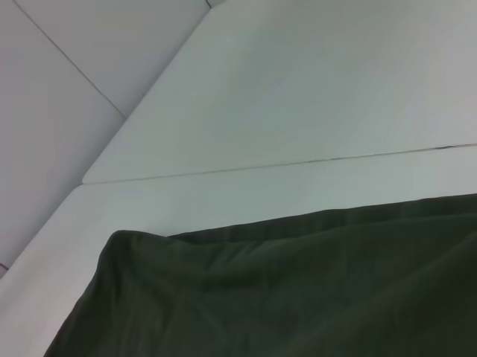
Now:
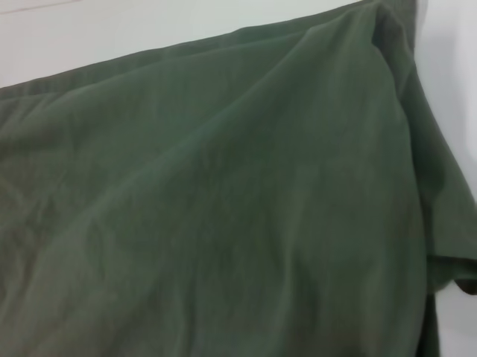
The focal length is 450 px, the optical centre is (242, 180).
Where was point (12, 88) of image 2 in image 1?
[215, 232]
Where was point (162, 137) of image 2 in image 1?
[348, 289]
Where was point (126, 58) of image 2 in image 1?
[313, 215]
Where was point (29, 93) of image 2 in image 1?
[229, 237]
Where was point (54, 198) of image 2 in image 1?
[249, 333]
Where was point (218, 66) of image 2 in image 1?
[401, 229]
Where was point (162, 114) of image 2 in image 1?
[347, 268]
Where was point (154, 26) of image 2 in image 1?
[338, 190]
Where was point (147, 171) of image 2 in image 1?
[335, 318]
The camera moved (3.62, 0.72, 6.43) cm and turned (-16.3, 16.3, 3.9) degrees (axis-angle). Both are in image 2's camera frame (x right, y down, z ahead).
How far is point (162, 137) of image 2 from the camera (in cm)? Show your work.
In image 1: (348, 289)
Lens distortion: small
Corrected for the turn = (348, 289) rotated by (16.3, -16.3, -3.9) degrees = (219, 154)
Disparity in x = 219 − 162 = 57 px
Pixels from centre = 219 − 242 = -23 px
Depth = (focal length × move right − pixels from centre × move ahead) / disparity = (450 × 3.62 − (-23) × 6.43) / 57 = (1629 − (-147.89)) / 57 = 1776.89 / 57 = 31.2 cm
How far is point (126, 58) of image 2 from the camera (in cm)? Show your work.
In image 1: (313, 215)
Lens distortion: small
Corrected for the turn = (313, 215) rotated by (16.3, -16.3, -3.9) degrees = (181, 84)
Disparity in x = 181 − 126 = 55 px
Pixels from centre = 181 − 242 = -61 px
Depth = (focal length × move right − pixels from centre × move ahead) / disparity = (450 × 3.62 − (-61) × 6.43) / 55 = (1629 − (-392.23)) / 55 = 2021.23 / 55 = 36.7 cm
